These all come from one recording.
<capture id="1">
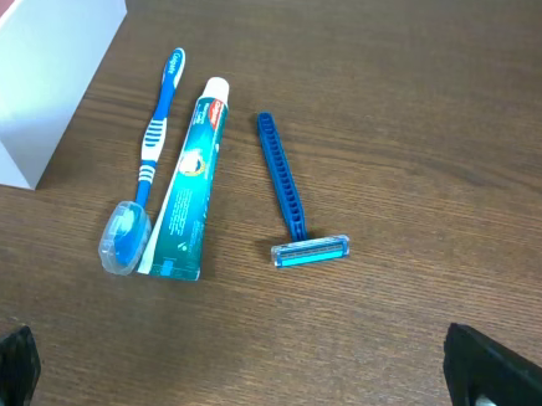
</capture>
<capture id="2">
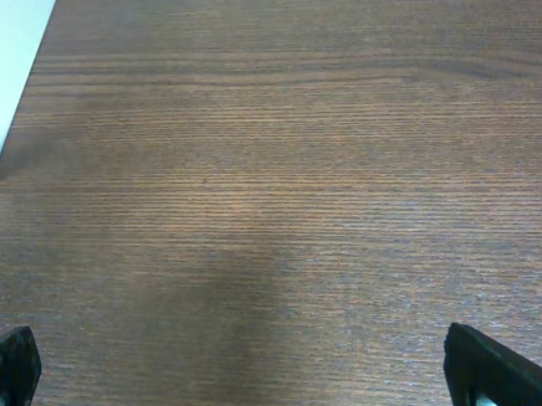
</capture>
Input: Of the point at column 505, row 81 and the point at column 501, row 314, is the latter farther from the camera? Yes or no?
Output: No
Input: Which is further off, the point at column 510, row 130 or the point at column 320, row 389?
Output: point at column 510, row 130
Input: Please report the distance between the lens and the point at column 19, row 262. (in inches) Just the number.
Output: 7.4
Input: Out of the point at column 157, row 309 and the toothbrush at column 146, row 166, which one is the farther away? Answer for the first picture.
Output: toothbrush at column 146, row 166
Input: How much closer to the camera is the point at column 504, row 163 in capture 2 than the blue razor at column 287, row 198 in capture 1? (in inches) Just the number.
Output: 1.3
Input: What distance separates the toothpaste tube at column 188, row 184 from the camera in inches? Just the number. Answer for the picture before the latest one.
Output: 9.2
